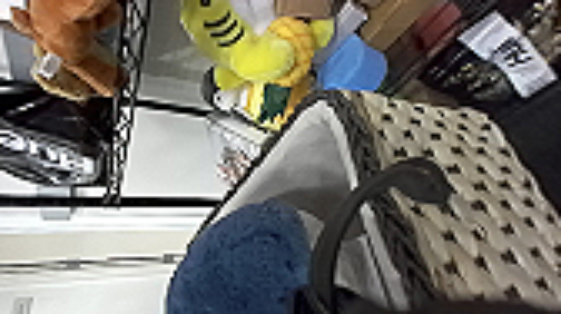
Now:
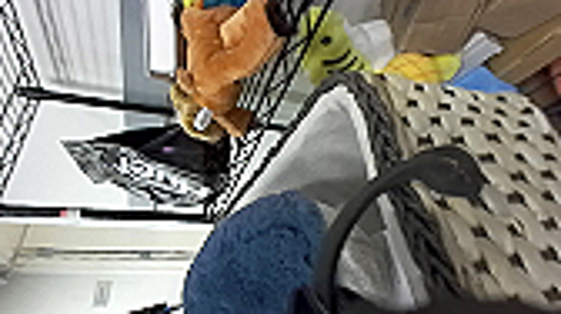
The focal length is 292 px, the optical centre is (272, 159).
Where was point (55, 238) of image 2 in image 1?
out of view
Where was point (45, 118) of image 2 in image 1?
out of view
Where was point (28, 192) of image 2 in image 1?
out of view
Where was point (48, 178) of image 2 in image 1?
out of view
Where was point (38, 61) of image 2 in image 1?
out of view
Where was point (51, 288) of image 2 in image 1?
out of view
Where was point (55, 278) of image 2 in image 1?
out of view
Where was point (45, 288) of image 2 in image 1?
out of view
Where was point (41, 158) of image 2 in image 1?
out of view
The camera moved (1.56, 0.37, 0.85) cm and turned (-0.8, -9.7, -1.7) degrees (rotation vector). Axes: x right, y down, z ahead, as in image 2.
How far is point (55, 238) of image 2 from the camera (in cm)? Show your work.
Match in image 1: out of view, so can't triangulate
Depth by eye ≈ 231.2 cm
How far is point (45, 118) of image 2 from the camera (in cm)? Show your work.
Match in image 1: out of view, so can't triangulate
Depth by eye ≈ 88.8 cm
